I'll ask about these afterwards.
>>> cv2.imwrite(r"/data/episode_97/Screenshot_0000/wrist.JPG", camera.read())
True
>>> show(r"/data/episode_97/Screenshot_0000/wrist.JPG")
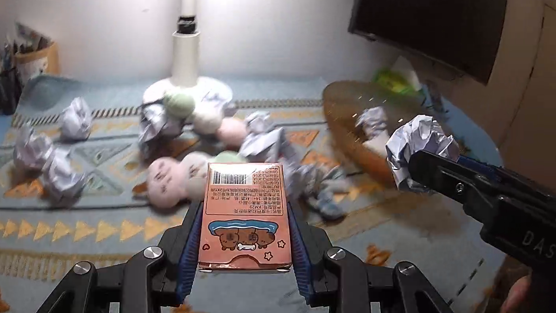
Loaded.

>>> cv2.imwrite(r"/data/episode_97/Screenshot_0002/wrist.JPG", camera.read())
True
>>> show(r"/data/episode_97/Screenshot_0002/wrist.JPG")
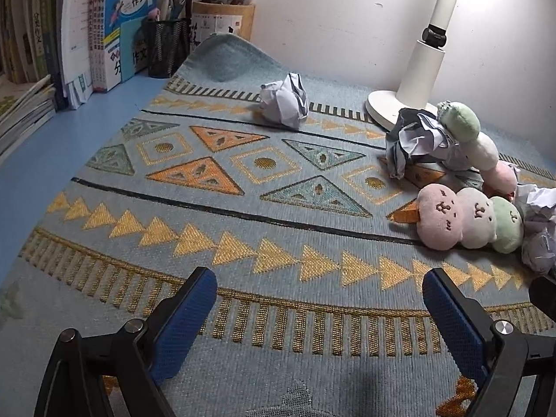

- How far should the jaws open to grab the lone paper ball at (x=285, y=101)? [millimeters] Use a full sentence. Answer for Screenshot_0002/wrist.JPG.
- The real-world width of the lone paper ball at (x=285, y=101) is close to 50 mm.
